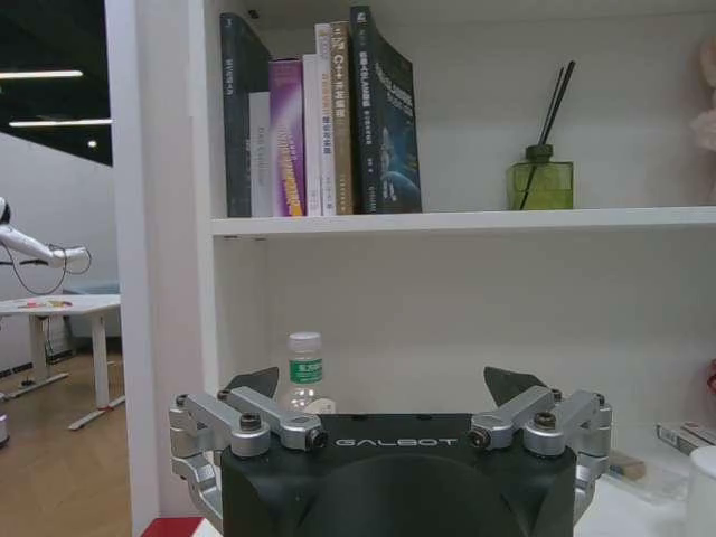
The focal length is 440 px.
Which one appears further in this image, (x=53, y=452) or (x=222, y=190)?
(x=53, y=452)

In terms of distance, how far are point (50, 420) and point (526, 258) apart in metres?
3.231

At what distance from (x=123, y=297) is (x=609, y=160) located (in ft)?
2.594

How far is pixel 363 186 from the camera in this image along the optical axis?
0.540 m

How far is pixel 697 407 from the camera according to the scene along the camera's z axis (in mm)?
717

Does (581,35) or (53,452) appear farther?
(53,452)

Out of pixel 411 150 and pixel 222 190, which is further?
pixel 411 150

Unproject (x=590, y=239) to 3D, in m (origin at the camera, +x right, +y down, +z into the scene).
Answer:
(0.373, -0.058, 0.708)

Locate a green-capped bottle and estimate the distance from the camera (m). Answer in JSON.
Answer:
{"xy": [301, 364], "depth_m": 0.527}

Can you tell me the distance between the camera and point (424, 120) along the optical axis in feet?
2.324

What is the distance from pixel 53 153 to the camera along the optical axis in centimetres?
378.9

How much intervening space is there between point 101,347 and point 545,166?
270.6cm

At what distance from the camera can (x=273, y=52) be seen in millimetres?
716

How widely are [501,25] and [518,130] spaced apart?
0.167 m

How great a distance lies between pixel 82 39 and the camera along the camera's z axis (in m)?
4.559

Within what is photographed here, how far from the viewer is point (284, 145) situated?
0.553 meters

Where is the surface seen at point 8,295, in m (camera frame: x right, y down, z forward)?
(-2.979, 0.168, 3.706)

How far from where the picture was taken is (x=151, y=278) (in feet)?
2.472
